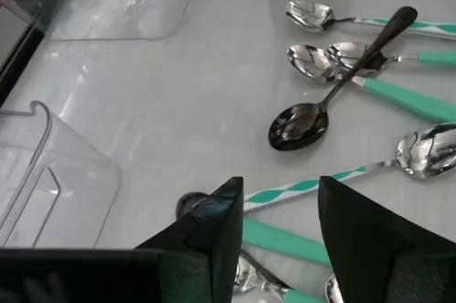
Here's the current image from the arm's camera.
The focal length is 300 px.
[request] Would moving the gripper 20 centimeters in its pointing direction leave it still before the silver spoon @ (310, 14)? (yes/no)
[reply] Yes.
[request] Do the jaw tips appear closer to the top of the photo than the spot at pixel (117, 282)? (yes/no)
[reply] Yes.
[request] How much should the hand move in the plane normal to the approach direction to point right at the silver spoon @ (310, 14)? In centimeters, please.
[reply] 5.4 centimeters right, 7.8 centimeters up.
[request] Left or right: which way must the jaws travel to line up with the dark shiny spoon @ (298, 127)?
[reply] Right.
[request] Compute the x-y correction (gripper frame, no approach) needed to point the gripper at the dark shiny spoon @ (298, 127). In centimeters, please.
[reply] 3.1 centimeters right, 2.1 centimeters down.
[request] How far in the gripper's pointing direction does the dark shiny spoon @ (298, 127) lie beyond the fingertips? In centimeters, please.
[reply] Approximately 15.2 centimeters.
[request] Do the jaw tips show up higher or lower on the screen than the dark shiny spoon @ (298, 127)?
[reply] Lower.
